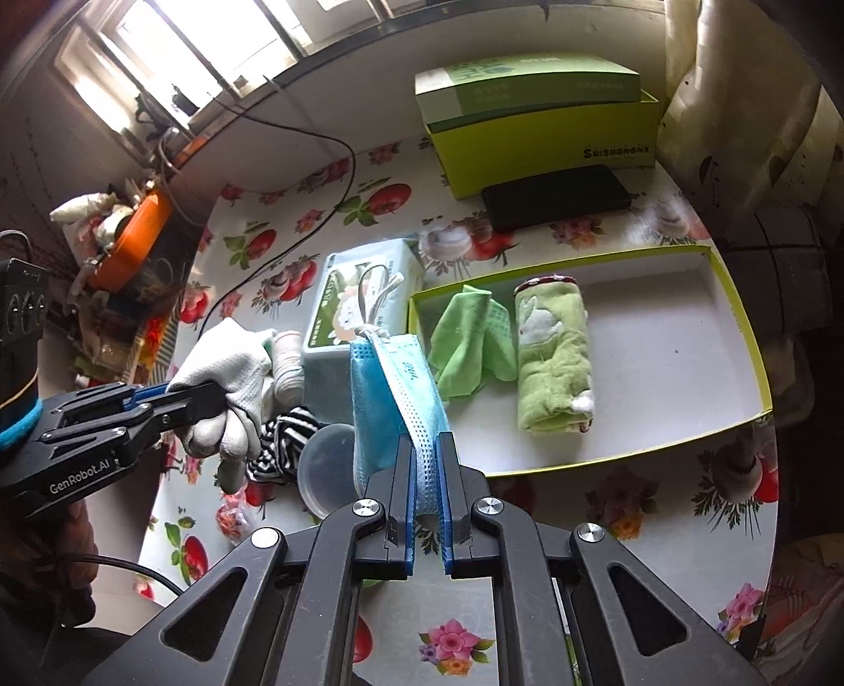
What's the actual width across the green cloth at [473, 334] (centimetres)? Answer in JSON.
Answer:
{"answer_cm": 6.9}
Could you figure out which of the tray at [678, 372] and the blue face mask at [394, 389] is farther away? Answer in JSON.
Answer:
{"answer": "tray"}
How far off is the green cloth at [473, 334] from the blue face mask at [394, 389] (centimetres)? Answer in JSON.
Answer:
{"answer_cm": 11.8}
From the camera, how far is the green cloth at [473, 334] (centimetres)? Answer in JSON.
Answer:
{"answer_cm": 22.9}
